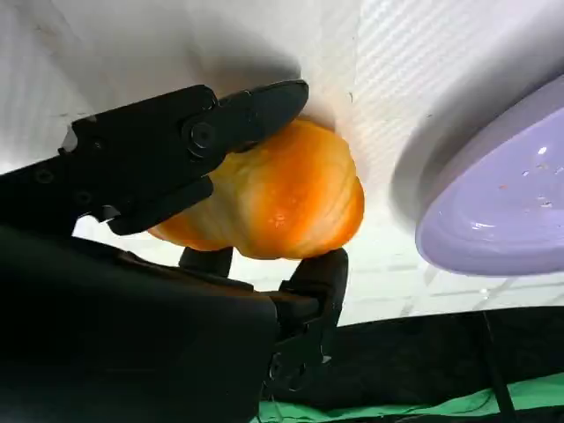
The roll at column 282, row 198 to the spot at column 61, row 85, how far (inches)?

3.4 in

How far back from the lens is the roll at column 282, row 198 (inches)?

4.5 in

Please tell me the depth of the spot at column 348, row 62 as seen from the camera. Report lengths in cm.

11.4 cm

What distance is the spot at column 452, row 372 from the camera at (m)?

0.656 m

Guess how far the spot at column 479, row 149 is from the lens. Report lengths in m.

0.120 m

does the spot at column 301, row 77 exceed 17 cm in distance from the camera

no

